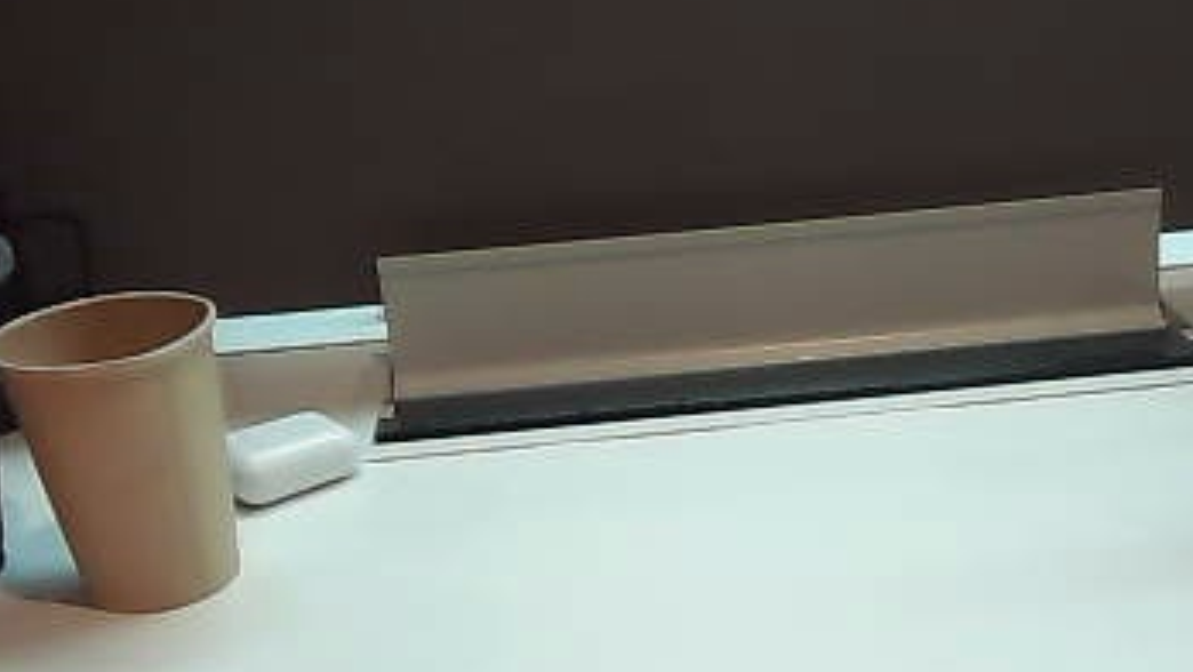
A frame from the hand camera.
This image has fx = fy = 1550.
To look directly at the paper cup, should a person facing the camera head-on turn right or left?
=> right
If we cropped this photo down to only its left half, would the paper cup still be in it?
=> yes
